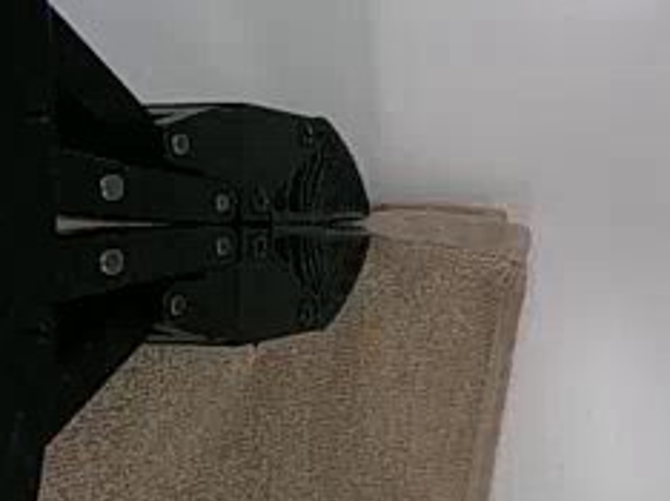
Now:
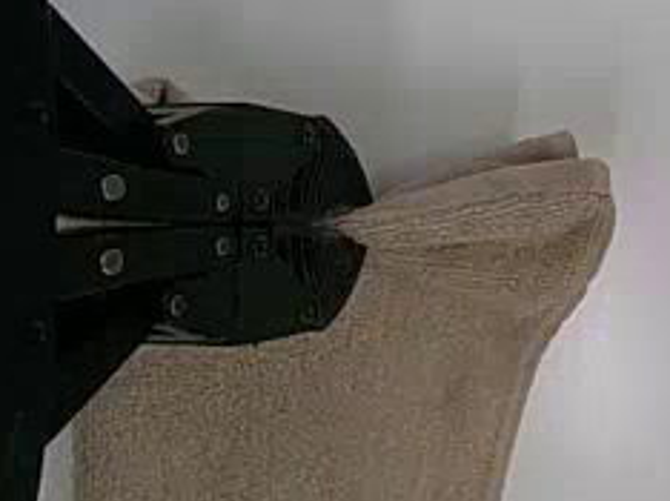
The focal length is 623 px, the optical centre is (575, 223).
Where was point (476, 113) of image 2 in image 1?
hidden
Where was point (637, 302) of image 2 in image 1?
[535, 352]
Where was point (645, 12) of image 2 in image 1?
[453, 14]
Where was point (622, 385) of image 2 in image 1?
[544, 457]
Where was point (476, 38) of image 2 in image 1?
[237, 66]
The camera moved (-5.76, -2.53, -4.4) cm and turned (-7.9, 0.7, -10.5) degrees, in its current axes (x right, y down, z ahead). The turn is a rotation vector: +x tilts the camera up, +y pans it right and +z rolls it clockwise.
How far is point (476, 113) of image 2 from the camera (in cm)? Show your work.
Match in image 1: hidden, so can't triangulate
Depth by eye ≈ 23.2 cm
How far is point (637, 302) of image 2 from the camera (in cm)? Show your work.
Match in image 1: (535, 352)
Lens distortion: small
With the camera's turn undone = (535, 352) rotated by (7.9, -0.7, 10.5) degrees = (513, 255)
Shift in x = 513 − 637 = -124 px
Pixels from centre = 513 − 575 = -62 px
Depth = (focal length × move right − pixels from centre × move ahead) / shift = (623 × (-5.76) − (-62) × (-4.4)) / (-124) = (-3588.48 − 272.8) / (-124) = -3861.28 / (-124) = 31.1 cm
